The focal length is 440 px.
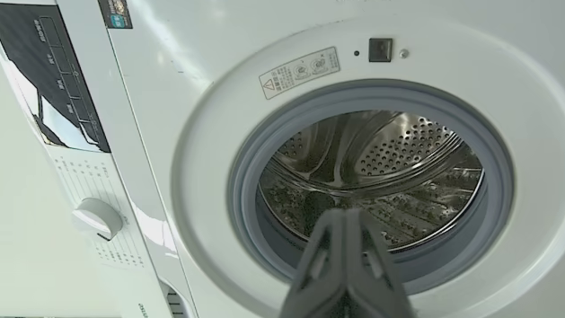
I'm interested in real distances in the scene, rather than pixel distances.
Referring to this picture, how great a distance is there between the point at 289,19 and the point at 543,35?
22.2 centimetres

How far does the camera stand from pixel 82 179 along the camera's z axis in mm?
538

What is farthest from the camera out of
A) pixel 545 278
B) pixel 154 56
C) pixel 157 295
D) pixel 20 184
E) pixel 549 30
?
pixel 20 184

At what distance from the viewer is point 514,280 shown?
22.28 inches

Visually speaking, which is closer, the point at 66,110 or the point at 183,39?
the point at 183,39

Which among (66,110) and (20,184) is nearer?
(66,110)

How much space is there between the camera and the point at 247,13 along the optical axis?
1.294 feet

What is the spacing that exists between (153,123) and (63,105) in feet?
0.30

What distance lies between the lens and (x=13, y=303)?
1725mm

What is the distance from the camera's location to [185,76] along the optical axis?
1.432ft

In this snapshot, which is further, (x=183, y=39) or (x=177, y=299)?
(x=177, y=299)

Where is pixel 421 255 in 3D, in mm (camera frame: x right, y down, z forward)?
(204, 142, 631)

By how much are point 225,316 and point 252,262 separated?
0.10 metres

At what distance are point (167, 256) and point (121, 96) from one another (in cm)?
22.4

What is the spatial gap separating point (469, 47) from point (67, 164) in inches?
17.48

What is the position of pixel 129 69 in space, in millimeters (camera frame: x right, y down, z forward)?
(-140, -82, 441)

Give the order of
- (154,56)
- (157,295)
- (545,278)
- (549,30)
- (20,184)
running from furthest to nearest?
(20,184)
(157,295)
(545,278)
(154,56)
(549,30)

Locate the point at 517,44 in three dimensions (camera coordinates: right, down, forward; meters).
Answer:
(0.207, -0.102, 0.380)

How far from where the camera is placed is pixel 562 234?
50.4 centimetres

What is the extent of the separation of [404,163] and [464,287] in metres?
0.34

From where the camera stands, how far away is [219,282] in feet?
2.00

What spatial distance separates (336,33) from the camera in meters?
0.41

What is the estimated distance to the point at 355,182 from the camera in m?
0.95
